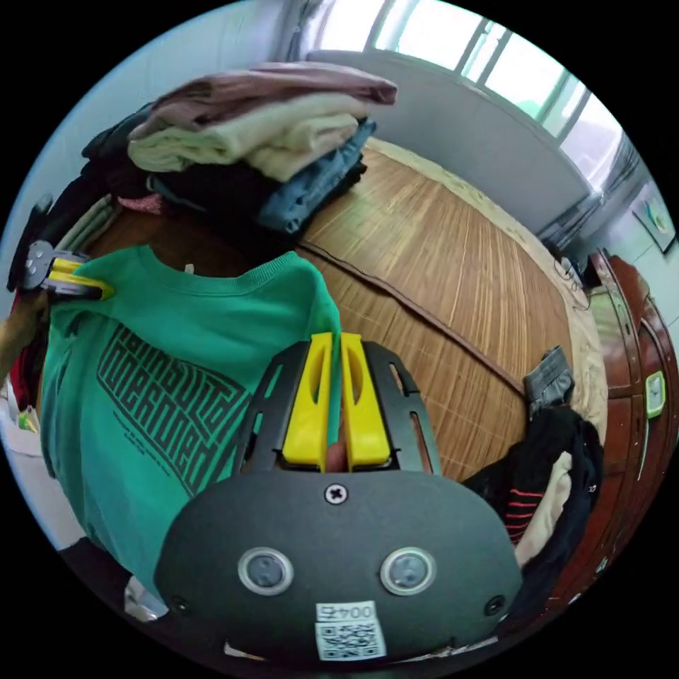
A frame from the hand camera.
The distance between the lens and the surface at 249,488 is 4.4 centimetres.
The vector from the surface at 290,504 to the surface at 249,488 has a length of 1.3 centimetres.
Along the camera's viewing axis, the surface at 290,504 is 4.1 centimetres out.
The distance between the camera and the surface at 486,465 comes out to 23.3 centimetres.
